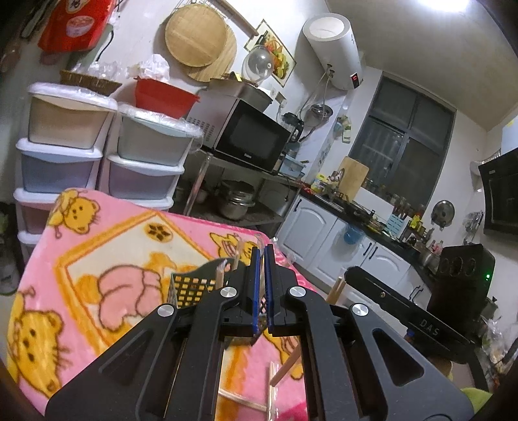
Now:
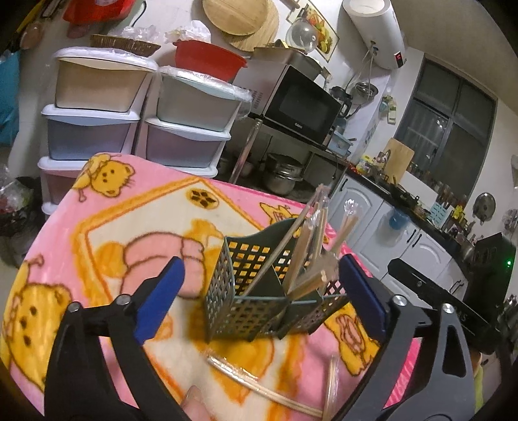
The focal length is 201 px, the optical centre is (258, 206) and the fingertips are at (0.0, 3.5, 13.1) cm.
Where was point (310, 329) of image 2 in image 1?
[252, 341]
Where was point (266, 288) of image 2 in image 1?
[209, 309]
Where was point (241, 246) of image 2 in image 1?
[184, 279]
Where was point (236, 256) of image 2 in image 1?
[181, 286]
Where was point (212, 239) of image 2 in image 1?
[167, 269]
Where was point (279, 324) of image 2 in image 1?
[223, 338]
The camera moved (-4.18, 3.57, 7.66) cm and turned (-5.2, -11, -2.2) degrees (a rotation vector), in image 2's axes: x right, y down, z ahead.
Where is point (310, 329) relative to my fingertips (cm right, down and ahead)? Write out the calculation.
Match in image 1: (252, 341)
Lens distortion: too large to triangulate
Depth by eye ≈ 26.9 cm
Right of the camera ≈ 8.4 cm
Down from the camera ≈ 19.8 cm
Offset = (right, down, depth) − fingertips = (8.4, 19.8, 26.9) − (0.0, 3.5, 13.1) = (8.4, 16.3, 13.8) cm
Between the fingers? no
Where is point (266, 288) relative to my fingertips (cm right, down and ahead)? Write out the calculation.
Match in image 1: (209, 309)
Lens distortion: too large to triangulate
Depth by eye ≈ 22.6 cm
Right of the camera ≈ 1.0 cm
Down from the camera ≈ 9.9 cm
Offset = (right, down, depth) − fingertips = (1.0, 9.9, 22.6) − (0.0, 3.5, 13.1) = (1.0, 6.4, 9.5) cm
Between the fingers? no
